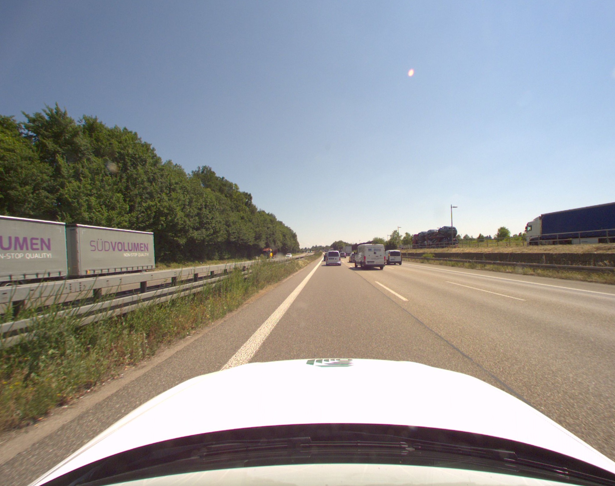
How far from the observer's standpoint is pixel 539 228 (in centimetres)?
3262

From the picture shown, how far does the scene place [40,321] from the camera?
146 inches

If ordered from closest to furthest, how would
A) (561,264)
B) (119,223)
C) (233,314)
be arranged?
(233,314) → (561,264) → (119,223)

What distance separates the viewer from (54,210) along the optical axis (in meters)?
30.0

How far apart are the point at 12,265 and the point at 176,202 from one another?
31.5 m

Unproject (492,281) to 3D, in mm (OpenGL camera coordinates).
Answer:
(9781, -1998, -14233)

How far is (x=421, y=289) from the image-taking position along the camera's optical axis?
11.5m

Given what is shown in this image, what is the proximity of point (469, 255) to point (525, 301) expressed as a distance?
26534 millimetres

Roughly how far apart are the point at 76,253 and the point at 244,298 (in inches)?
600

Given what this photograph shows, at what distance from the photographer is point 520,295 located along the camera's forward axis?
9.46m

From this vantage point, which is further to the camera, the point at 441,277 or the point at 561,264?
the point at 561,264

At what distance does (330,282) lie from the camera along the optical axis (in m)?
14.7

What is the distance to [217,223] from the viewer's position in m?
62.4

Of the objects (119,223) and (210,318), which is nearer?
(210,318)

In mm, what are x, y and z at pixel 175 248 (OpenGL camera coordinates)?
(-22406, -917, -49892)

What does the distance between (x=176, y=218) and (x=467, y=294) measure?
44.2 meters

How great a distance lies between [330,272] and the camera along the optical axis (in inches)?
899

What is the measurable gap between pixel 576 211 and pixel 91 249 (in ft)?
142

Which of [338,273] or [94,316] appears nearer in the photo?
[94,316]

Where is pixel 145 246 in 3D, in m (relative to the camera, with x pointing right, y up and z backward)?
(-14.07, -0.36, -25.72)

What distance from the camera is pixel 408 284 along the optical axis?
13428mm

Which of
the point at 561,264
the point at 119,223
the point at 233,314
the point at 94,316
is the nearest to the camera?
the point at 94,316

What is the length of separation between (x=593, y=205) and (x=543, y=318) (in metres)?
29.9
